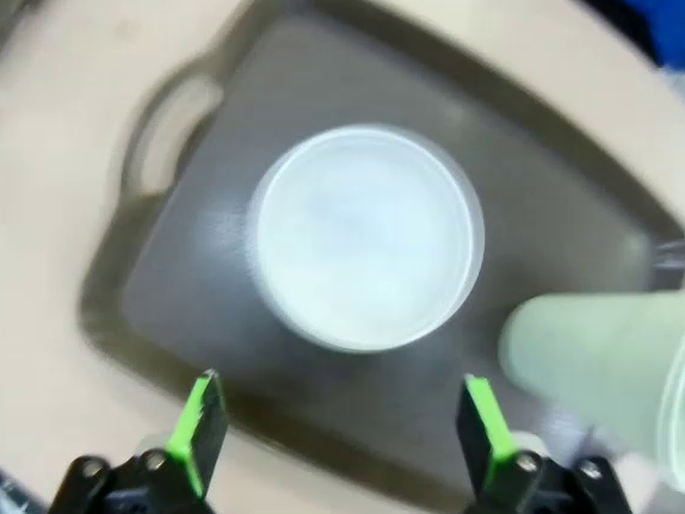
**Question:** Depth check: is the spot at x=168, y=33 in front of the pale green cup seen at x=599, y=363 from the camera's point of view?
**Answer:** no

